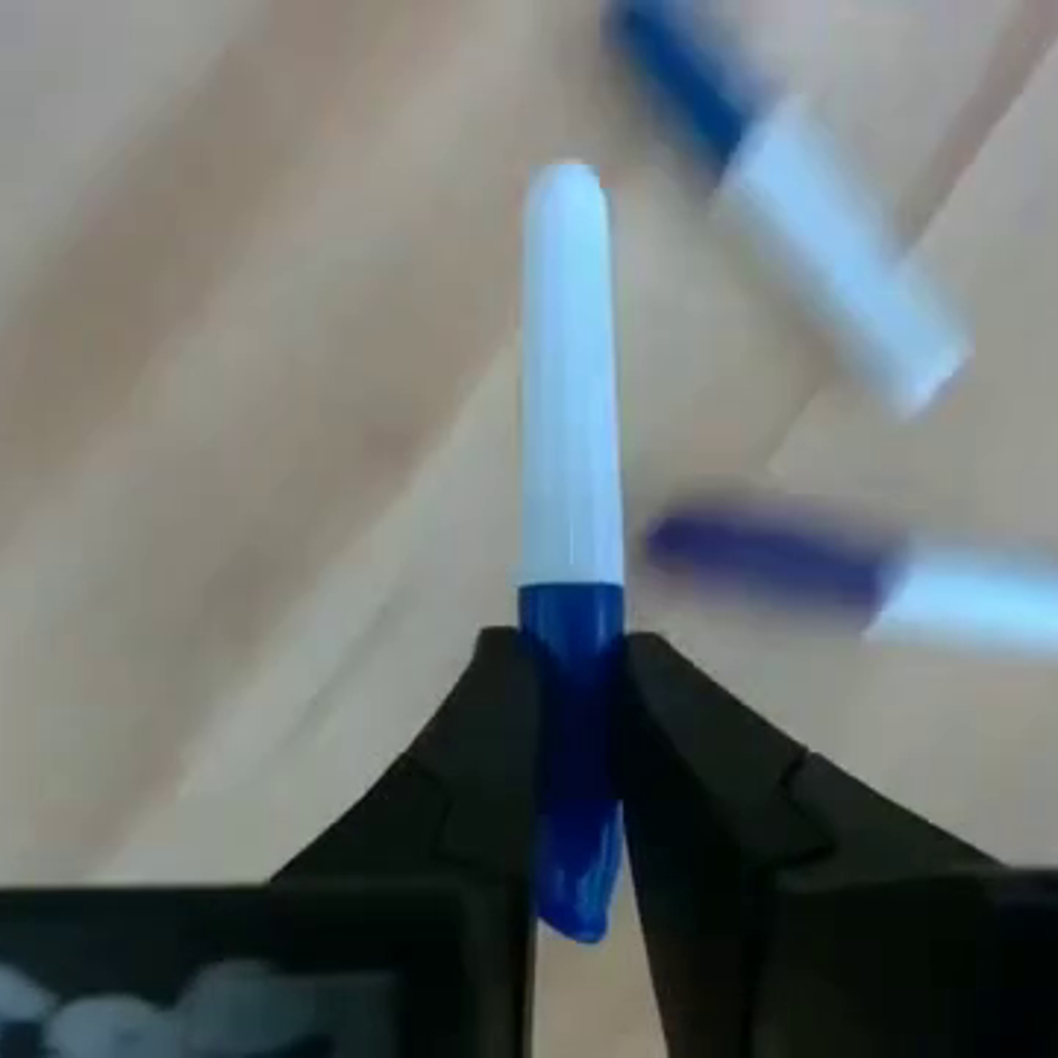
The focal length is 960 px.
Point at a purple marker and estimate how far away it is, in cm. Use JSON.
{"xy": [921, 589], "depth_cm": 14.3}
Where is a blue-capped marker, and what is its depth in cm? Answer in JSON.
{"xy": [794, 201], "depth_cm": 15.6}
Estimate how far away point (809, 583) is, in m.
0.14
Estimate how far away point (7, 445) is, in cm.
15.2
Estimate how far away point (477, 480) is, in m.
0.15
